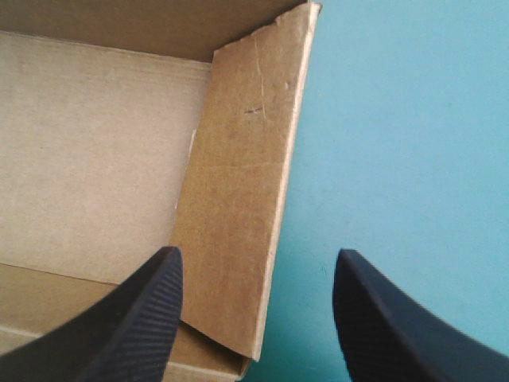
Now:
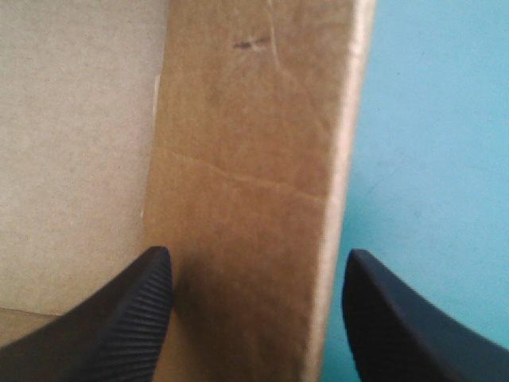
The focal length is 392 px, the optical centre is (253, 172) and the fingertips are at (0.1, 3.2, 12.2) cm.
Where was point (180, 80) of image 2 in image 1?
[211, 130]
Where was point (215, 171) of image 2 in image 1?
[231, 168]
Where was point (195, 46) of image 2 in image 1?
[221, 113]
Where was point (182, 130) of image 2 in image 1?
[210, 154]
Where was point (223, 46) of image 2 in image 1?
[238, 112]
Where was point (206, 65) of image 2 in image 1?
[228, 121]
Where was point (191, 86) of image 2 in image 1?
[218, 132]
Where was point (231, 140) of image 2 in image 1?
[240, 152]
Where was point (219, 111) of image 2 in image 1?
[235, 140]
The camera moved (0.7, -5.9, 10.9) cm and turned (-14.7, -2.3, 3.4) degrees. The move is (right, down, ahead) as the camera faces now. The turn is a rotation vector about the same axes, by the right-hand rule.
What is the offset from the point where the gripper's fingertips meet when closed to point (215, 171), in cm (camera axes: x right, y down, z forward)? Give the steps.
Match in image 1: (231, 168)
Lens distortion: small
Corrected for the turn = (231, 168) rotated by (14.7, 2.3, -3.4) degrees = (243, 66)
Disparity in y = 66 − 171 = -105 px
Pixels from centre = 66 − 172 = -106 px
Depth = (focal length × move down − pixels from centre × move ahead) / disparity = (392 × (-5.9) − (-106) × 10.9) / (-105) = (-2312.8 − (-1155.4)) / (-105) = -1157.4 / (-105) = 11.0 cm
Right of the camera = (x − centre x) × depth / focal length = (215 − 253) × 11.0 / 392 = -1.1 cm
Down from the camera = (y − centre y) × depth / focal length = (171 − 172) × 11.0 / 392 = 0.0 cm
From the fingertips = (right, down, depth) − fingertips = (-1.1, 0.0, 11.0) − (0.1, 3.2, 12.2) = (-1.2, -3.2, -1.2) cm
Between the fingers? no
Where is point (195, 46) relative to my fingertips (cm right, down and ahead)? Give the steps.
Match in image 1: (221, 113)
Lens distortion: small
Corrected for the turn = (221, 113) rotated by (14.7, 2.3, -3.4) degrees = (228, 6)
Disparity in y = 6 − 46 = -40 px
Pixels from centre = 6 − 172 = -166 px
Depth = (focal length × move down − pixels from centre × move ahead) / disparity = (392 × (-5.9) − (-166) × 10.9) / (-40) = (-2312.8 − (-1809.4)) / (-40) = -503.4 / (-40) = 12.6 cm
Right of the camera = (x − centre x) × depth / focal length = (195 − 253) × 12.6 / 392 = -1.9 cm
Down from the camera = (y − centre y) × depth / focal length = (46 − 172) × 12.6 / 392 = -4.0 cm
From the fingertips = (right, down, depth) − fingertips = (-1.9, -4.0, 12.6) − (0.1, 3.2, 12.2) = (-2.0, -7.2, 0.4) cm
Between the fingers? no
